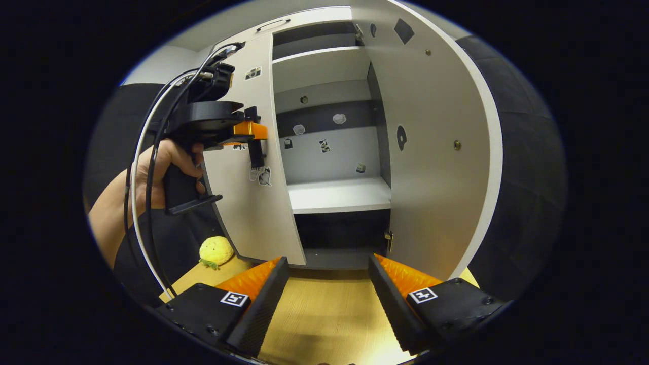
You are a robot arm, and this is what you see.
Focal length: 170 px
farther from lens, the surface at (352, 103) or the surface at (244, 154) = surface at (352, 103)
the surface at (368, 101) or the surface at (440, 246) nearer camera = surface at (440, 246)
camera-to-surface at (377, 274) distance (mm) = 111
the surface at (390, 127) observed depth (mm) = 258
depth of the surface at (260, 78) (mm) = 272
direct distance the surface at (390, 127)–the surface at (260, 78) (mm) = 313
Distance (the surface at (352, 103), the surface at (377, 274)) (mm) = 583
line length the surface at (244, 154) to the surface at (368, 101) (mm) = 465
